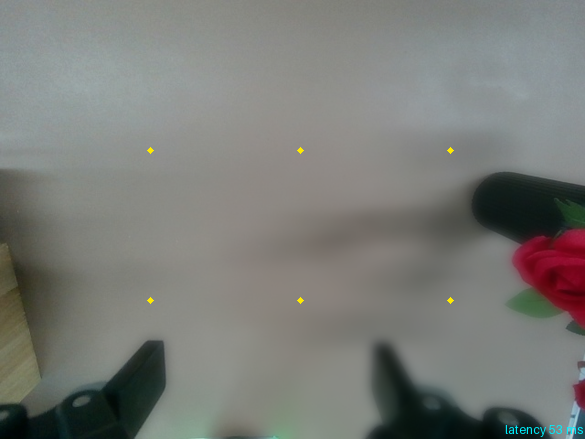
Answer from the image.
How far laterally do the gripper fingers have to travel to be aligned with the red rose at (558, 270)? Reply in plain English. 18.3 centimeters right, approximately.
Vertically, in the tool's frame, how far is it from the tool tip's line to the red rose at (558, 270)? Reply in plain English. Offset is 1.9 centimeters up.
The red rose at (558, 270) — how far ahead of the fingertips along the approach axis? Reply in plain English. The red rose at (558, 270): 6.5 centimeters.
